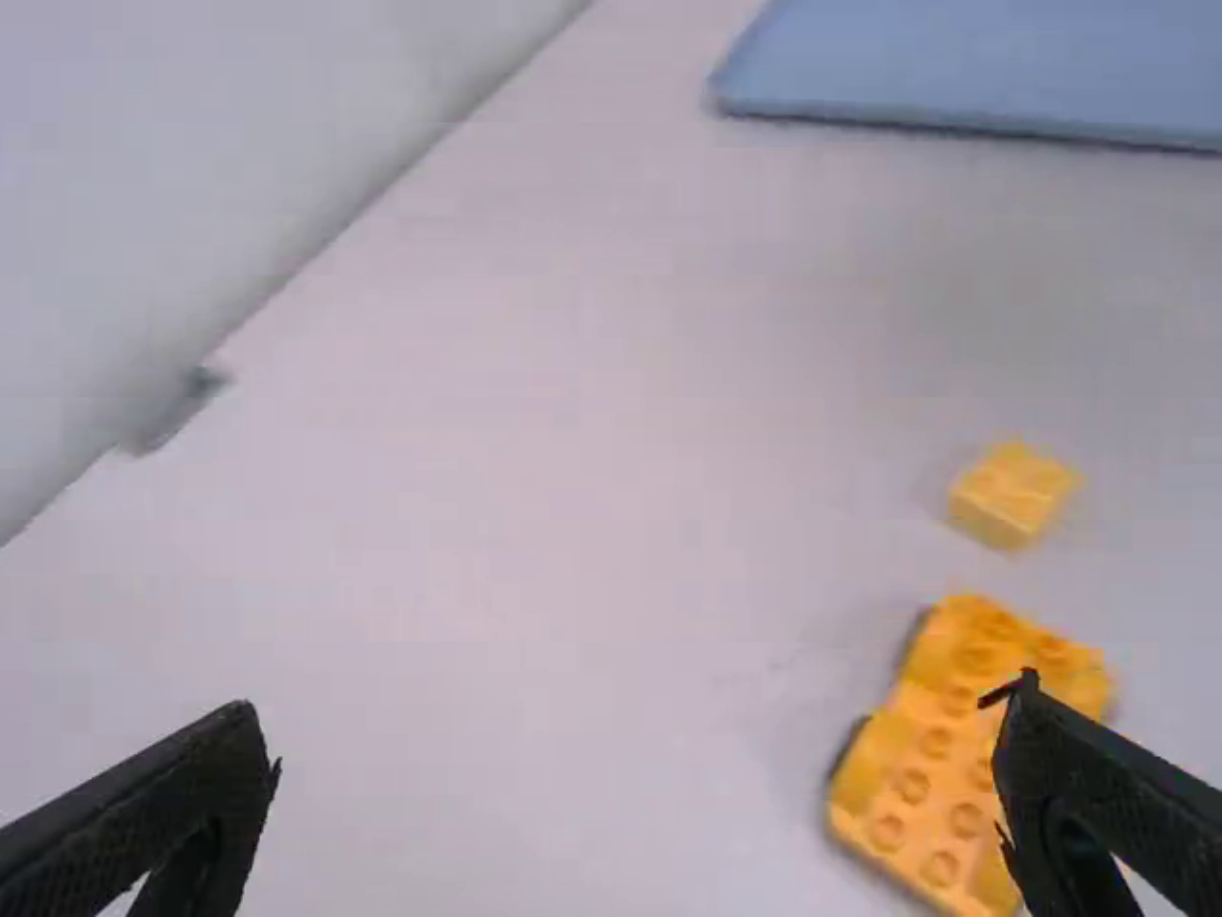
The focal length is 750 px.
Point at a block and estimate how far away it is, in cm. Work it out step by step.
Position in the image: (1007, 497)
Edges: (977, 537), (1038, 454)
Apparent span = √((1038 − 977)² + (537 − 454)²) = 103 px
True span ≈ 4.0 cm
Distance from the camera = focal length × true span ÷ apparent span = 750 × 4.0 ÷ 103 = 29.1 cm
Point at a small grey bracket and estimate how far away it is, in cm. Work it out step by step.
Position in the image: (197, 386)
Edges: (129, 451), (214, 370)
Apparent span = √((214 − 129)² + (451 − 370)²) = 117 px
True span ≈ 6.6 cm
Distance from the camera = focal length × true span ÷ apparent span = 750 × 6.6 ÷ 117 = 42.3 cm
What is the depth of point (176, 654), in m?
0.317
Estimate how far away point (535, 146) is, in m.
0.551
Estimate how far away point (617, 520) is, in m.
0.326
